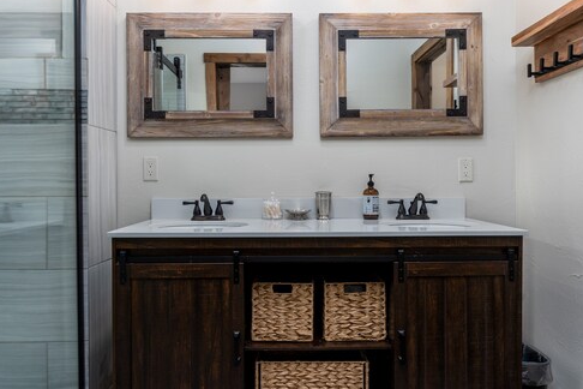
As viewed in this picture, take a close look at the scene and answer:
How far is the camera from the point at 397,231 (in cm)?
176

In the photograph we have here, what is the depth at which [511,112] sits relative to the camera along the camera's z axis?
7.78 ft

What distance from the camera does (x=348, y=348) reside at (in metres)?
1.81

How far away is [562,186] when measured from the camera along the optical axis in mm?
1962

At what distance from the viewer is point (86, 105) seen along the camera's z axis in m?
2.00

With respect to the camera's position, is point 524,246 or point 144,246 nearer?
point 144,246

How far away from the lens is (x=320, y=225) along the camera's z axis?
2022 mm

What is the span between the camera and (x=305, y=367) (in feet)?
6.08

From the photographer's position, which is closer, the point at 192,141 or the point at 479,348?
the point at 479,348

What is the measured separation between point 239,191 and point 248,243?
25.6 inches

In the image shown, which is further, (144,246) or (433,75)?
(433,75)

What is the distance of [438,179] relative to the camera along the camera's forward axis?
237 cm

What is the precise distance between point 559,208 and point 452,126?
0.62 m

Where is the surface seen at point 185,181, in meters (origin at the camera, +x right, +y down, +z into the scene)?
(-0.52, -0.06, 2.37)

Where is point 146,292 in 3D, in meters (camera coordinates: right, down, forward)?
(-0.52, 0.35, 1.76)

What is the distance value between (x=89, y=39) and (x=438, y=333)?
5.97 feet

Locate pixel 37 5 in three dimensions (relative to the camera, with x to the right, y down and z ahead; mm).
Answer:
(-917, -684, 1742)

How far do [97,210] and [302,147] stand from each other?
983 millimetres

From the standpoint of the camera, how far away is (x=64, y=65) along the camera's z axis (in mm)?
1878

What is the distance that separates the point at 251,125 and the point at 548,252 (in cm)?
146

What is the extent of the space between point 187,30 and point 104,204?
913mm
